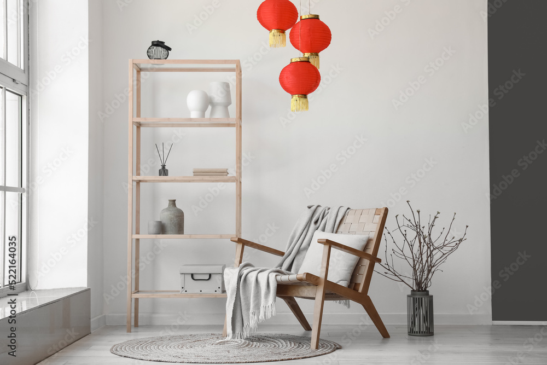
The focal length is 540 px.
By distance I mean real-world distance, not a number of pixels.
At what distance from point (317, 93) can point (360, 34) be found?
529mm

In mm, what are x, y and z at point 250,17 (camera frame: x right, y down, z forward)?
(-164, -1193, 3893)

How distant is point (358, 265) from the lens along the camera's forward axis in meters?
3.11

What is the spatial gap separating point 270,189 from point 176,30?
1.33 metres

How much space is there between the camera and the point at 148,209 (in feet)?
12.5

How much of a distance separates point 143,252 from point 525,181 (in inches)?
105

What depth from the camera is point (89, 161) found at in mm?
3508

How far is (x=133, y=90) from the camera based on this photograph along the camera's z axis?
358cm

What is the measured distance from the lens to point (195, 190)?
3814 millimetres

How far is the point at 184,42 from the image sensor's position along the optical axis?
153 inches

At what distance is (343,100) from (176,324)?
195 centimetres

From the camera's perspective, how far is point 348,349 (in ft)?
9.30

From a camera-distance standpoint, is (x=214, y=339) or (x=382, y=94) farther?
(x=382, y=94)

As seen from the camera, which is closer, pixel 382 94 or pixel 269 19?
pixel 269 19

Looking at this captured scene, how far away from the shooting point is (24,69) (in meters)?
3.41

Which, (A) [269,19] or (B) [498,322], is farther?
(B) [498,322]

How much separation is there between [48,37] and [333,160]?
207 cm

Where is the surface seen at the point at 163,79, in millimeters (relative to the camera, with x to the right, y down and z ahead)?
(-789, -736, 3859)

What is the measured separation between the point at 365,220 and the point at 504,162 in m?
1.22

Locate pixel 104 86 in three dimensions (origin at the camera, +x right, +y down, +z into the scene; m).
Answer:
(-1.21, -0.69, 3.86)

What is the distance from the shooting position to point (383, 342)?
304 centimetres
